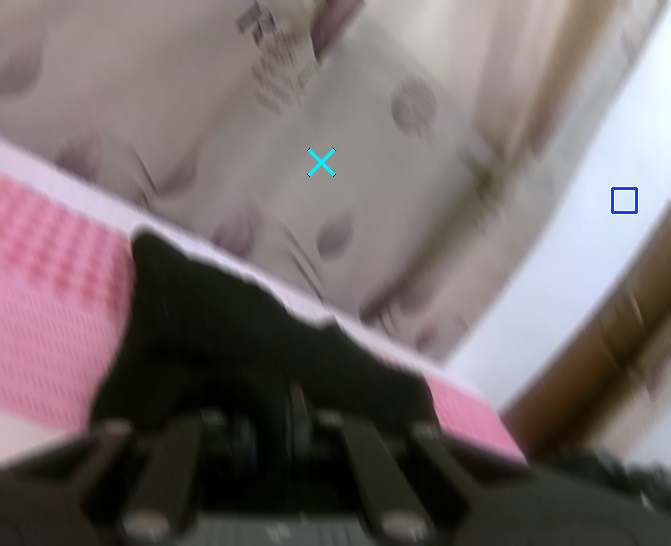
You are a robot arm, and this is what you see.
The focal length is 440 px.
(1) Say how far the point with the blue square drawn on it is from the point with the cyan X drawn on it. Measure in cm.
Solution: 74.6 cm
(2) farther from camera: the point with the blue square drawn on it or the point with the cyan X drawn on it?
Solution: the point with the blue square drawn on it
